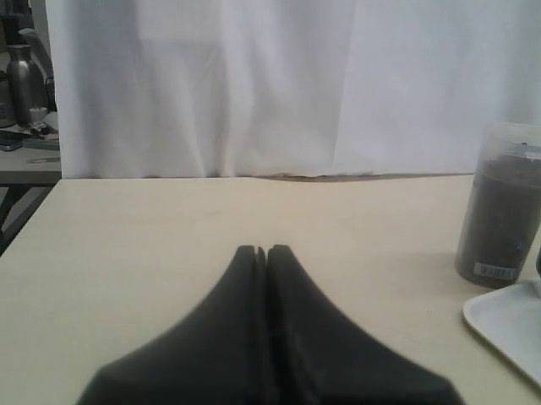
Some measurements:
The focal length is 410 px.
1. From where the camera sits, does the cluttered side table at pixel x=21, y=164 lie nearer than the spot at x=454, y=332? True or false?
false
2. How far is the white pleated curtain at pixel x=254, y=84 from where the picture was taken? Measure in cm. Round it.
It's about 66 centimetres away.
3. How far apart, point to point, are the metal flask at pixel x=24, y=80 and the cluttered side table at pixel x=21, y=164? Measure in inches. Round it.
Somewhere around 12 inches.
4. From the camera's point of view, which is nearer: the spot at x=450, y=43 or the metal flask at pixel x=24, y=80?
Should be the spot at x=450, y=43.
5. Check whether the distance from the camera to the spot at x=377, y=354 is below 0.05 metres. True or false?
false
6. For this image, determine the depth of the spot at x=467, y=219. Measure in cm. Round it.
The spot at x=467, y=219 sits about 47 centimetres away.
